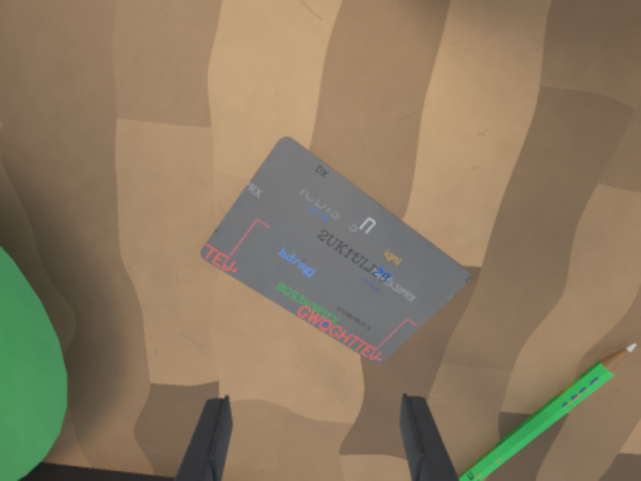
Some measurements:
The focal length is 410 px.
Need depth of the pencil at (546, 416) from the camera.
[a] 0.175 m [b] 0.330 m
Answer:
[a] 0.175 m
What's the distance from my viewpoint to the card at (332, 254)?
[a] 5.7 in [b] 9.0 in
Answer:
[a] 5.7 in
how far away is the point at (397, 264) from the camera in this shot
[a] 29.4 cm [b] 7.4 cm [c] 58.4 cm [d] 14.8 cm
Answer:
[d] 14.8 cm
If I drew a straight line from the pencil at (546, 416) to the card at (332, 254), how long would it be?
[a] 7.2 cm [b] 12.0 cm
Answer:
[b] 12.0 cm
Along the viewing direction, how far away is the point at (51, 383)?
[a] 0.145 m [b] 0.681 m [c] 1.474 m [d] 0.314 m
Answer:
[a] 0.145 m
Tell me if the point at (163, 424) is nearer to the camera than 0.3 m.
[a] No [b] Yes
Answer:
[b] Yes
